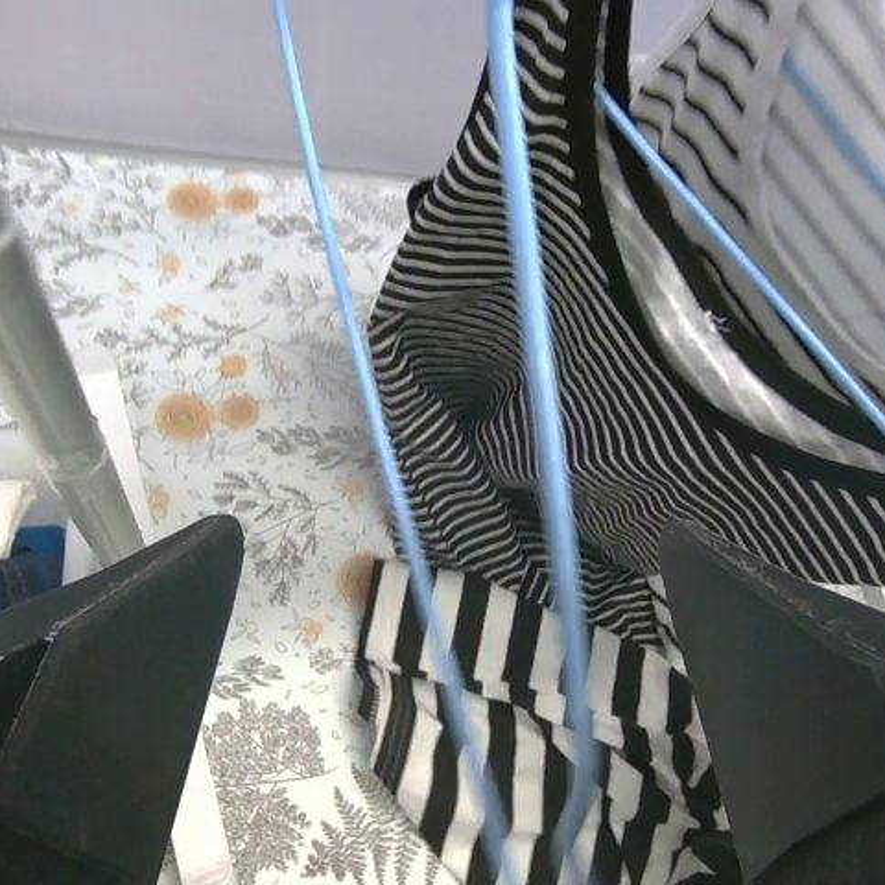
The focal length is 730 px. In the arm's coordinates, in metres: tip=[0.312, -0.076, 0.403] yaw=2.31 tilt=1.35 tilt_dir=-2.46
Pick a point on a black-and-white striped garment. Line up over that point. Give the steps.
Black-and-white striped garment: pixel (841, 257)
Going straight down, the gripper lands at: (302, 721)
Gap right in the image ≈ 0.188 m
Gap up in the image ≈ 0.164 m
Image right, in the arm's axes = (cos(yaw), sin(yaw)) = (cos(2.31), sin(2.31)) = (-0.674, 0.739)
Image up, in the arm's axes = (-sin(yaw), cos(yaw)) = (-0.739, -0.674)
Move = gap right × image right + gap up × image up = 0.188 × (-0.674, 0.739) + 0.164 × (-0.739, -0.674) = (-0.248, 0.028) m
New position = tip + move = (0.312, -0.076) + (-0.248, 0.028) = (0.064, -0.048) m
Length of the move = √((-0.248)² + 0.028²) = 0.250 m
Lined up before the move (within 0.02 m)? 0.250 ≥ 0.02, so no
